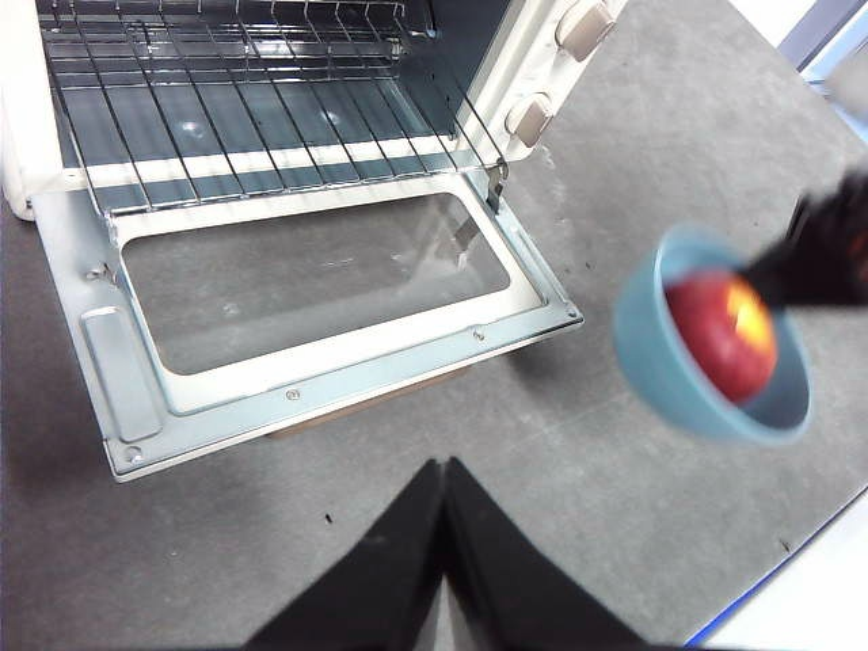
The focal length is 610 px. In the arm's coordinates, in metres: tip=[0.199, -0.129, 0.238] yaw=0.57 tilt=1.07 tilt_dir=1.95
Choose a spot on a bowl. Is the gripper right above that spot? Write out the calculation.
Bowl: at (650, 351)
Spot straight below the gripper: below the image
Error right in the image ~ 0.152 m
Error up in the image ~ 0.140 m
Image right, in the arm's axes = (cos(yaw), sin(yaw)) = (cos(0.57), sin(0.57)) = (0.842, 0.540)
Image up, in the arm's axes = (-sin(yaw), cos(yaw)) = (-0.540, 0.842)
Move = error right * image right + error up * image up = 0.152 * (0.842, 0.540) + 0.140 * (-0.540, 0.842) = (0.052, 0.200) m
New position = tip + move = (0.199, -0.129) + (0.052, 0.200) = (0.251, 0.071) m
Length of the move = sqrt(0.052**2 + 0.200**2) = 0.207 m
Lined up (within 0.02 m)? 0.207 >= 0.02, so no
